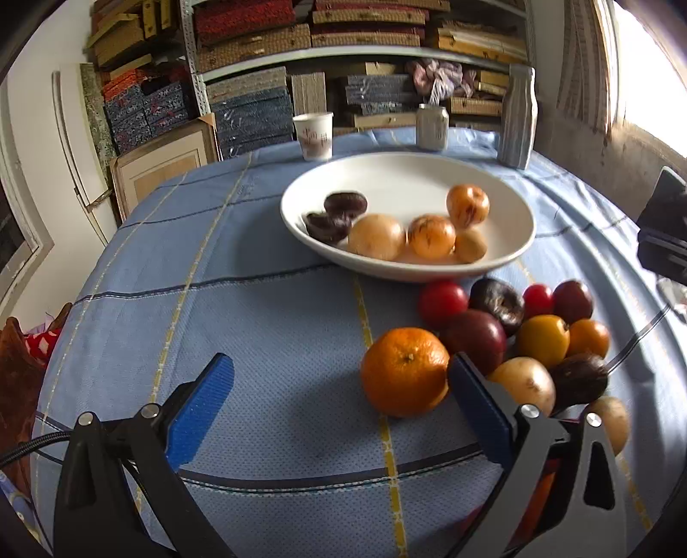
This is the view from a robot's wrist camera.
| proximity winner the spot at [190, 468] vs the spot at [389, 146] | The spot at [190, 468]. |
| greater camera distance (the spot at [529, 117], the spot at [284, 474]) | The spot at [529, 117]. |
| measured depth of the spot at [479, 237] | 184 mm. |
